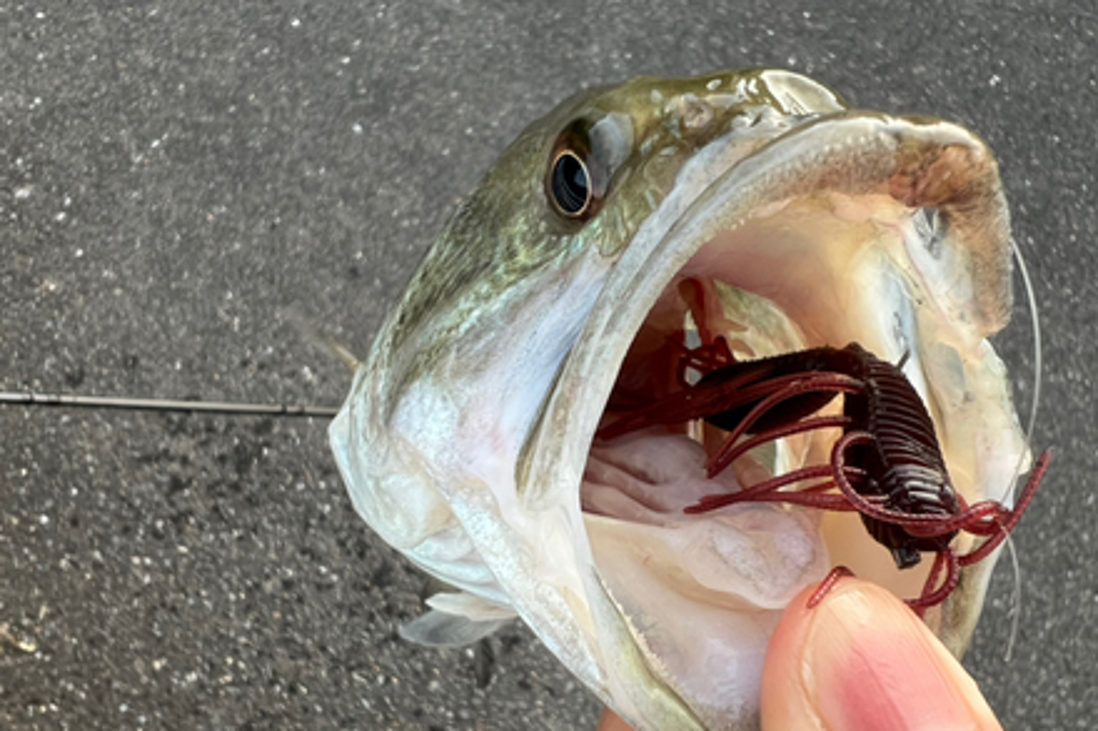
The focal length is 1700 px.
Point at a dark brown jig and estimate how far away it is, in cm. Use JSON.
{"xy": [859, 457], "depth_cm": 20.3}
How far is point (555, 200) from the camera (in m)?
0.216
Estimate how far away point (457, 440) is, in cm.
21.4
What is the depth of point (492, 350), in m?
0.214
